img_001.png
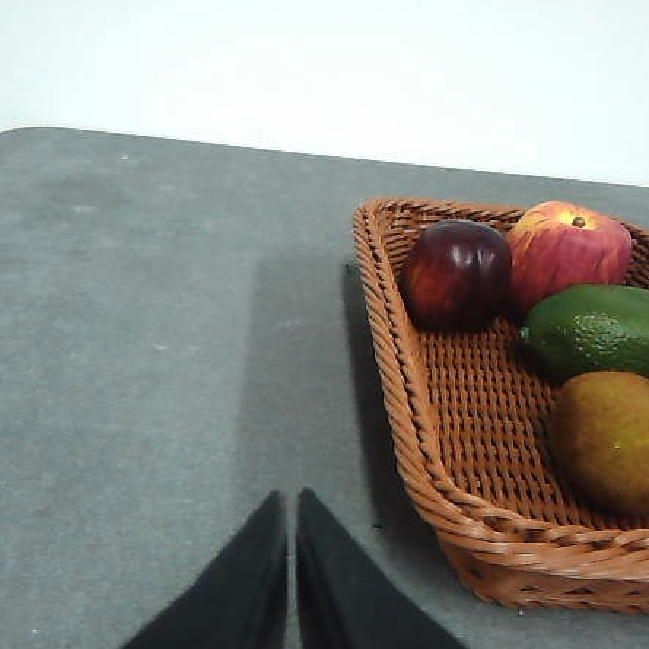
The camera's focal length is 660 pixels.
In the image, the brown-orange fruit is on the right.
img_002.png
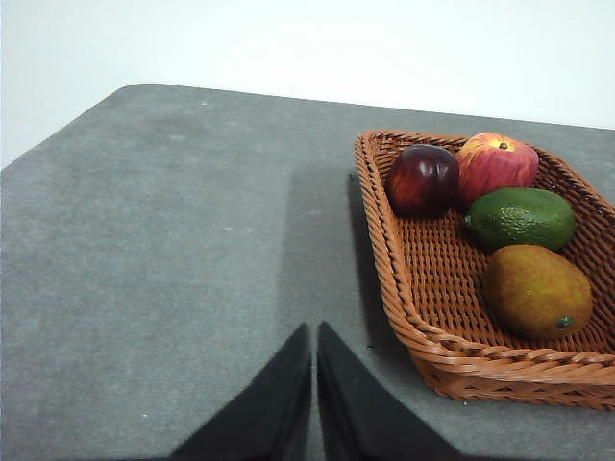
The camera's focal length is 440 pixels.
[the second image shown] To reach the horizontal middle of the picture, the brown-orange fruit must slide left.
